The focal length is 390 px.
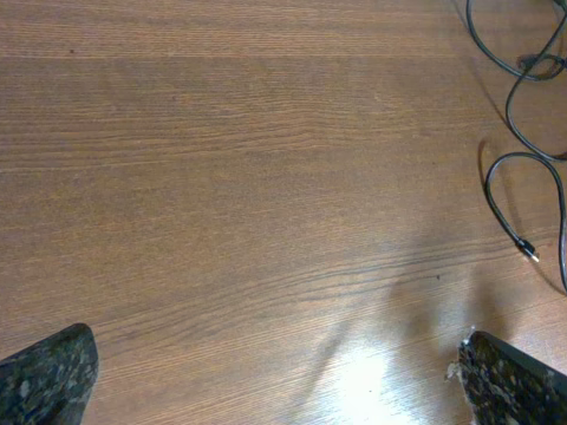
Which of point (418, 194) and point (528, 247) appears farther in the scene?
point (528, 247)

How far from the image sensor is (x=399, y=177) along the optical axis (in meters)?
0.455

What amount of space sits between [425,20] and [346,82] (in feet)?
0.535

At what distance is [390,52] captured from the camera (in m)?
0.477

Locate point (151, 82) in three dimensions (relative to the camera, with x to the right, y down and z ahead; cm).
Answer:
(-12.9, -12.7, 37.5)

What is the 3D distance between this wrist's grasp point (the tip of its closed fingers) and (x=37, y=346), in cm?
5.4

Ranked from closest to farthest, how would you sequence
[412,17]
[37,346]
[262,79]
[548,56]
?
[37,346], [262,79], [412,17], [548,56]

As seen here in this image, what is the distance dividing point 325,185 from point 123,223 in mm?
208

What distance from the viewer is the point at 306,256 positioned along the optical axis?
40.3cm

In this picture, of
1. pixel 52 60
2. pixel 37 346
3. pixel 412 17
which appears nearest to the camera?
pixel 37 346

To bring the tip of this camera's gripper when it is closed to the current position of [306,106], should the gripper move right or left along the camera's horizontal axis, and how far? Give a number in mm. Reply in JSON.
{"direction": "right", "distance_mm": 25}

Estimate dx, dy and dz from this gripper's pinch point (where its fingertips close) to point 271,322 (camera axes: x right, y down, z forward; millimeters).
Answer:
(-13, 76, 286)

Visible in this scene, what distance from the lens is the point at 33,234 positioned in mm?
325

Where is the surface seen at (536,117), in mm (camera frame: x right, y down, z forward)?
(369, -138, 550)

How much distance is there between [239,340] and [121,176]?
0.623ft

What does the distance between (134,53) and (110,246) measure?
187mm

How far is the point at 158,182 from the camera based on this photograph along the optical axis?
36.4 centimetres

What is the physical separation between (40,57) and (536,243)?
618mm

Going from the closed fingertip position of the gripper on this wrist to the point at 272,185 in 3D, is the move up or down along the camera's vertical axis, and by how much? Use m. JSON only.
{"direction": "up", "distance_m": 0.061}

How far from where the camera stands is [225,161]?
1.273 ft

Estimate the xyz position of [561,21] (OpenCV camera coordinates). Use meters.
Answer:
(0.437, -0.300, 0.592)

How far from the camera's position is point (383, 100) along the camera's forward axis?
0.463 meters

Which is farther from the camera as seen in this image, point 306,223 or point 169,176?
point 306,223

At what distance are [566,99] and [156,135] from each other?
0.601m

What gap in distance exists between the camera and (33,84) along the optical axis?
0.340 m

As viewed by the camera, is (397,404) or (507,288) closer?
(397,404)

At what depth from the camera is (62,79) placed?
1.143ft
